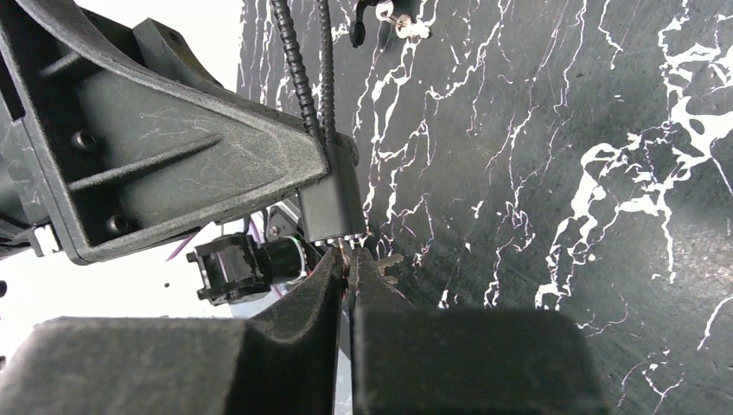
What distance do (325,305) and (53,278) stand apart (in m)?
0.74

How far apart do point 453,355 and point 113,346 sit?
0.03m

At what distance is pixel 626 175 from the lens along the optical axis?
22.6cm

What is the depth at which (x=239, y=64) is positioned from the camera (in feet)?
2.03

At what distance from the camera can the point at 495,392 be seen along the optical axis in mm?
29

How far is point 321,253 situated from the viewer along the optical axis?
507mm

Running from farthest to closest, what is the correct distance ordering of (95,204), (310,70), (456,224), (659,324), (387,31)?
(310,70), (387,31), (456,224), (659,324), (95,204)

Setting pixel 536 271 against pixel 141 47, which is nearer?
pixel 141 47

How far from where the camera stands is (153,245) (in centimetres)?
13.1

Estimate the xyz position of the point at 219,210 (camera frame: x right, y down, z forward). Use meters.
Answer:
(-0.047, 0.000, 0.120)

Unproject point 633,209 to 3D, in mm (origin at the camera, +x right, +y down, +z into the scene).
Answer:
(162, -1, 226)

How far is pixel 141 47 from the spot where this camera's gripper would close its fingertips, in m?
0.13

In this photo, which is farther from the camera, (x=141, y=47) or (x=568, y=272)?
(x=568, y=272)

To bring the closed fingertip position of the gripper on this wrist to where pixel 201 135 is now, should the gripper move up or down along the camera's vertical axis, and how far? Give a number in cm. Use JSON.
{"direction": "up", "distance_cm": 4.2}

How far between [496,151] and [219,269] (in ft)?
1.10

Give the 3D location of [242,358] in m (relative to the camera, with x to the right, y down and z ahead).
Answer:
(-0.011, 0.013, 0.033)

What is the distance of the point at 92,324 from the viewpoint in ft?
0.11

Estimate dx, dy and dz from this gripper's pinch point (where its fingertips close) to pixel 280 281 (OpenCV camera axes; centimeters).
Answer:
(-11.1, 7.9, 36.6)

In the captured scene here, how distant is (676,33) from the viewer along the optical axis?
198 mm

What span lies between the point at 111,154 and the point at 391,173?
28.0 centimetres

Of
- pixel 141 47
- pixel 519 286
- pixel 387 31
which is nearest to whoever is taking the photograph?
pixel 141 47

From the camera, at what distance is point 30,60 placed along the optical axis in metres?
0.12

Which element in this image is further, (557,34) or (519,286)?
(519,286)

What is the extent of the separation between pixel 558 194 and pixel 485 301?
11.2 centimetres

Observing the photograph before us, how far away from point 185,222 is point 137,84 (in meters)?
0.05

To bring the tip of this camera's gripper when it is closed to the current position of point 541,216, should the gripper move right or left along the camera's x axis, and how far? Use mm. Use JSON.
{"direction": "right", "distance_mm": 134}

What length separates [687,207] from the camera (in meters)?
0.21
